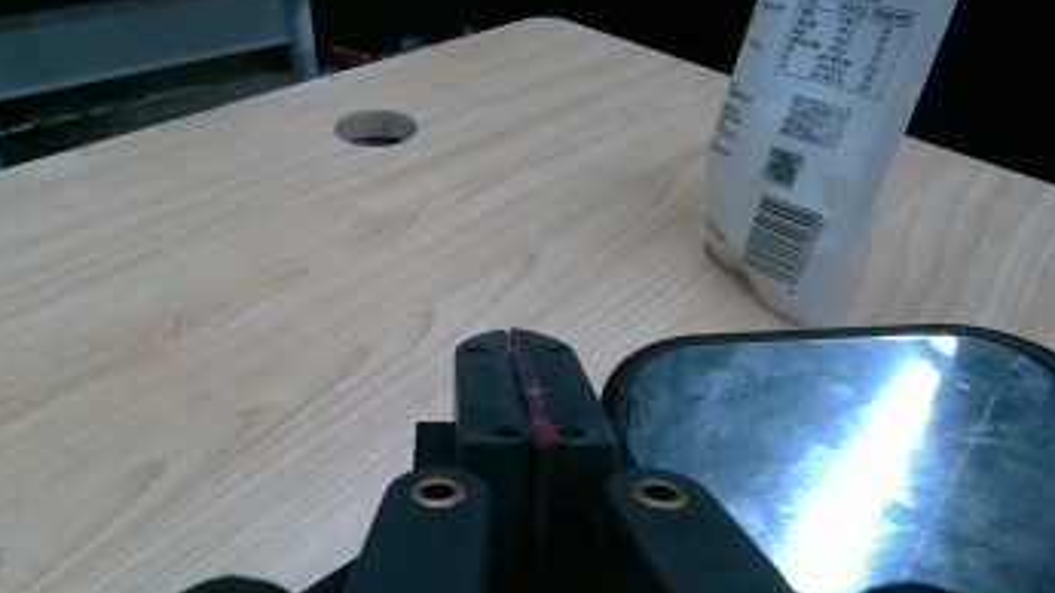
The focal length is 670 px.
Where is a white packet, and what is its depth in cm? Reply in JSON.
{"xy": [842, 41], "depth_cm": 22.8}
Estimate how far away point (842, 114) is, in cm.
23.4
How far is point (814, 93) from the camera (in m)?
0.239
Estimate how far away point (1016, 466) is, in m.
0.092
